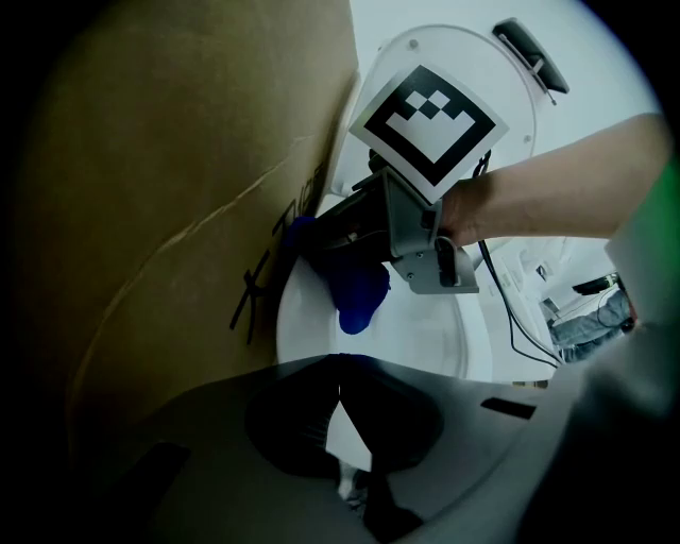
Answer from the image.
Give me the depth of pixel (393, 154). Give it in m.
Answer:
approximately 0.067 metres
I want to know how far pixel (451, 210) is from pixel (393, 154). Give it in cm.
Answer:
approximately 6.2 centimetres
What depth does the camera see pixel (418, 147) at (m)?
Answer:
approximately 0.062 metres
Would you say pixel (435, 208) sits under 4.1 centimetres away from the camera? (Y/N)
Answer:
N
